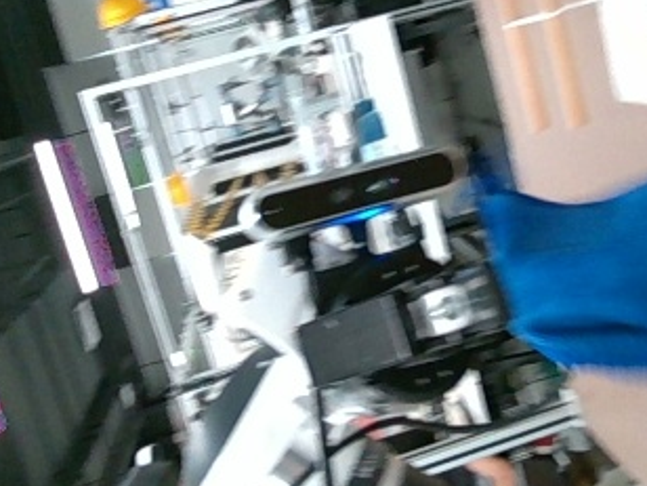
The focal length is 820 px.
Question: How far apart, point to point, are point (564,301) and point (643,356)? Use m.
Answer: 0.027 m

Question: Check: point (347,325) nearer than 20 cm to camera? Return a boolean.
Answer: false

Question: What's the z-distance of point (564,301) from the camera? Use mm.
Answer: 237 mm

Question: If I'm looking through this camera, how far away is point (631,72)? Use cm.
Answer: 88.1 cm

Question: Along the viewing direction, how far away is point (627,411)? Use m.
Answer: 1.283 m

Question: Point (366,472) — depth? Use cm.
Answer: 44.5 cm

